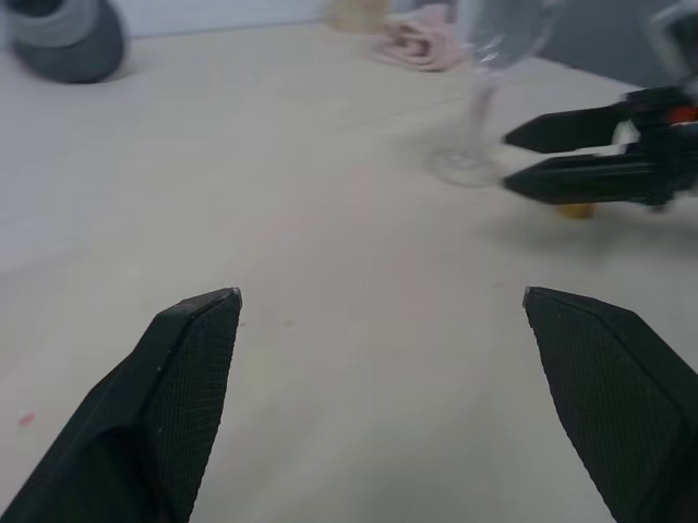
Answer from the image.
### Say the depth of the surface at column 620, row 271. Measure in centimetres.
Measured from the camera, the surface at column 620, row 271 is 27.1 centimetres away.

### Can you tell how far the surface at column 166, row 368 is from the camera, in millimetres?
Seen from the camera, the surface at column 166, row 368 lies at a depth of 65 millimetres.

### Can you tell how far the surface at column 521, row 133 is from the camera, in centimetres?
The surface at column 521, row 133 lies at roughly 31.2 centimetres from the camera.

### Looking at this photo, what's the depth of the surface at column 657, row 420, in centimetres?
The camera sees the surface at column 657, row 420 at a depth of 6.2 centimetres.

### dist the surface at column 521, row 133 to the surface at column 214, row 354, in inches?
The distance separating the surface at column 521, row 133 and the surface at column 214, row 354 is roughly 11.7 inches.

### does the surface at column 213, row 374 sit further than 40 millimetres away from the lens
Yes.

